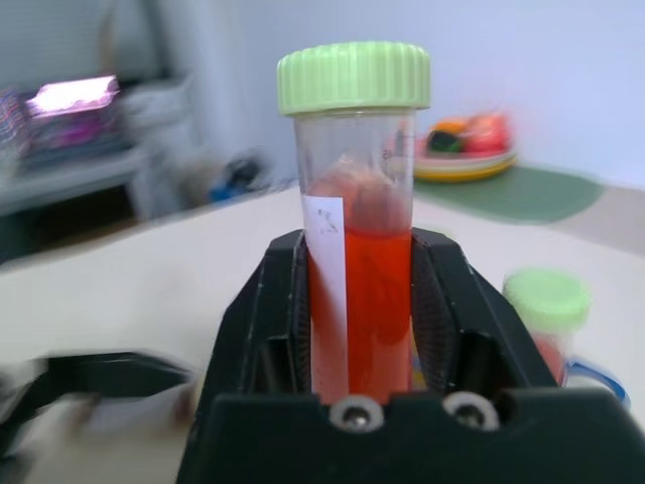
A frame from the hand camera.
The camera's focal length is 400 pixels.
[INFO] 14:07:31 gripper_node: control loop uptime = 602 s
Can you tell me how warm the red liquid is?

No, I can't tell its temperature from a photo.

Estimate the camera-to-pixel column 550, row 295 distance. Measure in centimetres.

16.5

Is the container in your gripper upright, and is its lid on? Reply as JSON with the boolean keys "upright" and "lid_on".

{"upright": true, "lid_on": true}

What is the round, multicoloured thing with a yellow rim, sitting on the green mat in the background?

A bowl or plate, apparently of fruit

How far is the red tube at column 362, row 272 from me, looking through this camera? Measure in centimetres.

8.5

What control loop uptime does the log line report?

602 s

